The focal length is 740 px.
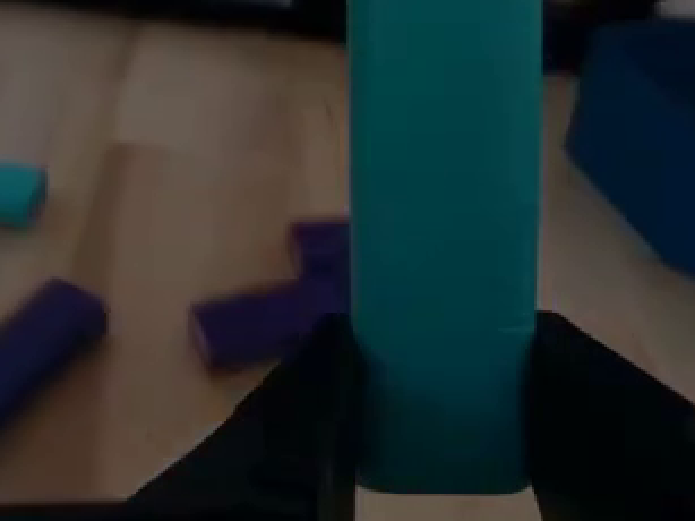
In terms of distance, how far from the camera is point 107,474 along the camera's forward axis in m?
0.23

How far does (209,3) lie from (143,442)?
0.27m

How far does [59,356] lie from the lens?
0.25 meters

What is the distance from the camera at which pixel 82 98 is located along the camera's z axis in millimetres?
362

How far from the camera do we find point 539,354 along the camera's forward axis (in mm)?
92

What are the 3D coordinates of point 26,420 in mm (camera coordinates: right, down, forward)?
(-102, 51, 240)

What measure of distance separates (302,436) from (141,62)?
359 millimetres

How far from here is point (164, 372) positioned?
26.0 centimetres

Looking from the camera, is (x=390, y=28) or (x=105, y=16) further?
(x=105, y=16)

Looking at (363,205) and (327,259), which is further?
(327,259)

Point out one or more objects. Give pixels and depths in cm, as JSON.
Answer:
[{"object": "cyan block", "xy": [440, 248], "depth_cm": 9.2}]

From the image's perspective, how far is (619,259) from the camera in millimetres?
343

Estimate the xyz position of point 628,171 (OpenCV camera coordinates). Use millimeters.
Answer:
(138, -44, 354)

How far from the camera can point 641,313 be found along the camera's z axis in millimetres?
320

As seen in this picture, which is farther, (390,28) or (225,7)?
(225,7)

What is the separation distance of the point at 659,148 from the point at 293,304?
18.8 cm

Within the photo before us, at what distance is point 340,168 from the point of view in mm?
356

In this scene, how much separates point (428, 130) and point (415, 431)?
0.04 metres
